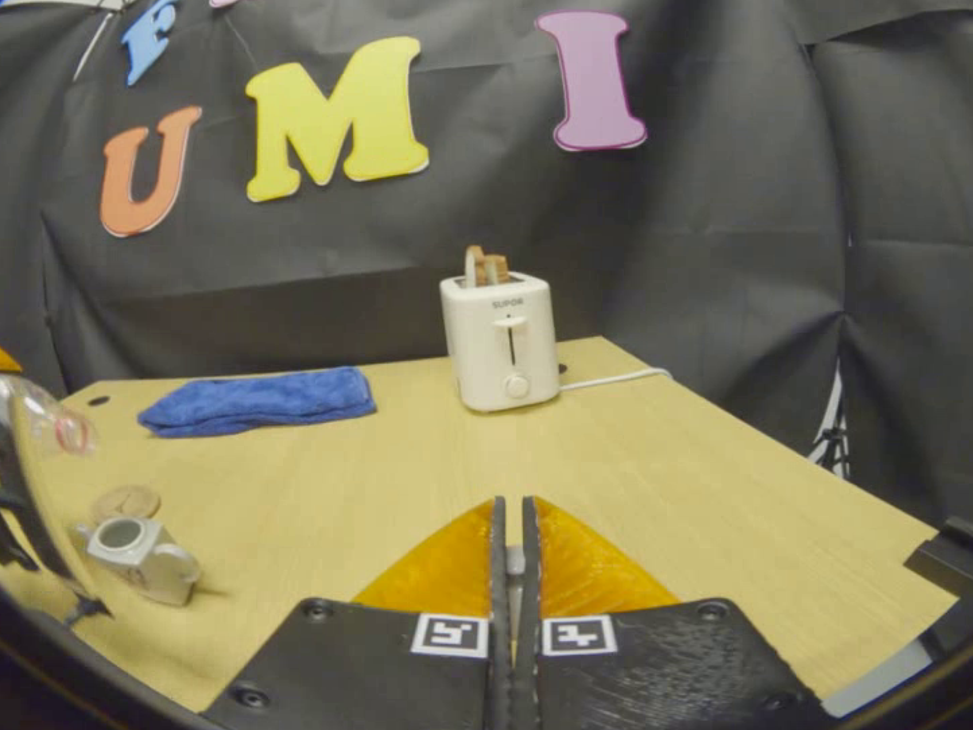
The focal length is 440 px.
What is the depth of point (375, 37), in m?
0.595
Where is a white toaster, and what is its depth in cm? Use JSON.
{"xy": [500, 342], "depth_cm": 50.6}
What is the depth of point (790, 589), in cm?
18.1
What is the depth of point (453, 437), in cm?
46.3
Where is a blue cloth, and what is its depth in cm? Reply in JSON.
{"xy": [225, 406], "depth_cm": 50.8}
